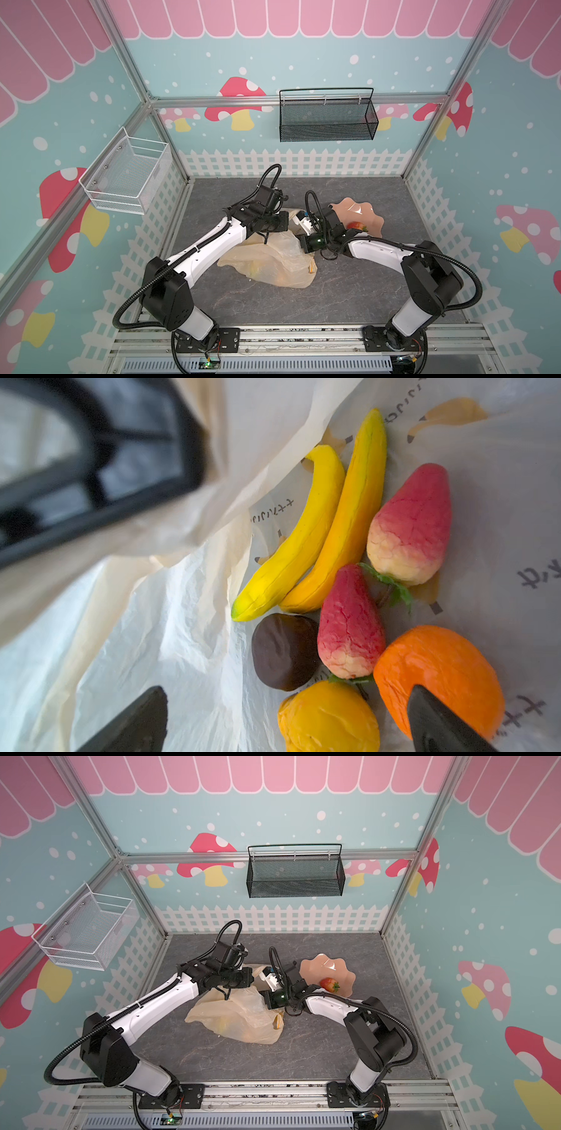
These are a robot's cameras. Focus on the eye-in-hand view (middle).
1. Along the gripper's pointing direction, how far is the fingertip plane from the lumpy yellow-orange fruit located at (x=328, y=735)? Round it. Write numbers in words.
three centimetres
2. The gripper must shift which way to line up with the lumpy yellow-orange fruit located at (x=328, y=735), left or right?
right
3. In the tool frame, what's the up-or-down component of the offset to the lumpy yellow-orange fruit located at (x=328, y=735) from the tool axis? Round it. Write numbers in words.
six centimetres down
4. By how much should the gripper move forward to bring its tips level with the dark purple fruit located at (x=283, y=653)? Round it. Write numbers in words.
eight centimetres
5. How far should you strafe to line up with the orange tangerine located at (x=439, y=675)? Round it. Write numbers in words.
seven centimetres to the right
